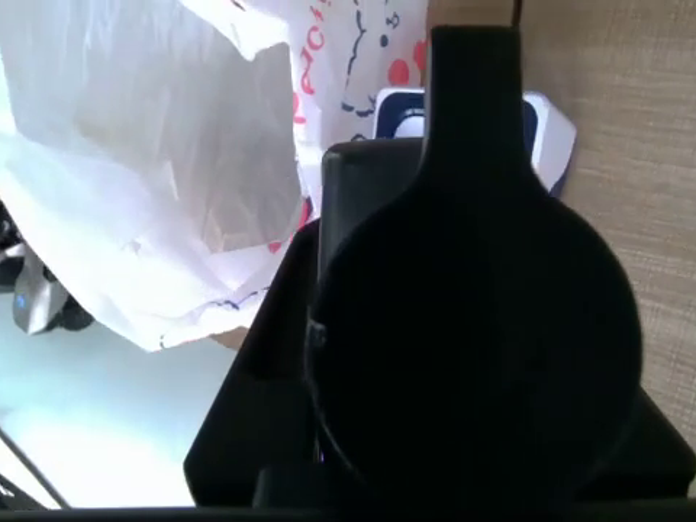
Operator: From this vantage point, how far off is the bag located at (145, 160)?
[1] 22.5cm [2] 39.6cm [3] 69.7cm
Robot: 2
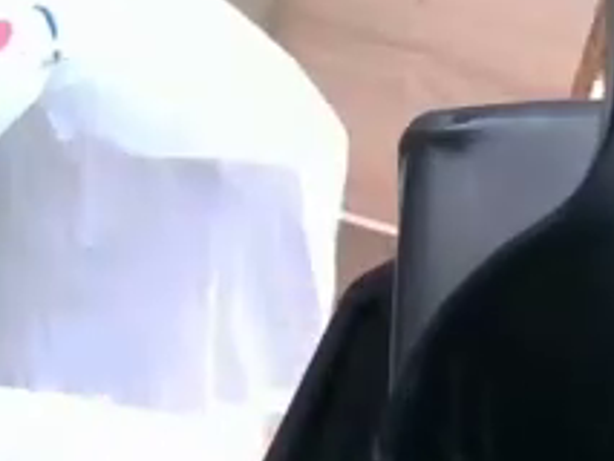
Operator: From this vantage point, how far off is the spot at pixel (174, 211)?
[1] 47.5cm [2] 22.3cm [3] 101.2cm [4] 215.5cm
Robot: 1
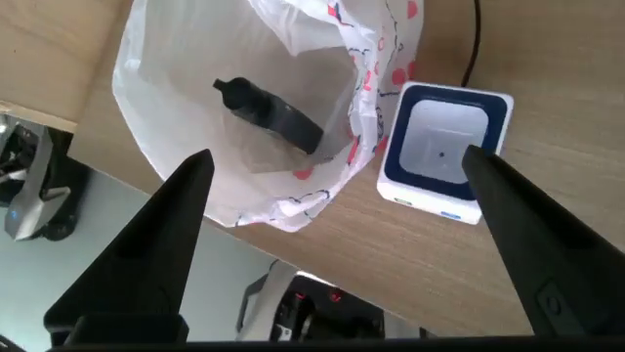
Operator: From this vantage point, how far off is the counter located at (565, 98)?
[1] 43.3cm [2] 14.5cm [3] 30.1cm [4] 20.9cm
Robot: 3
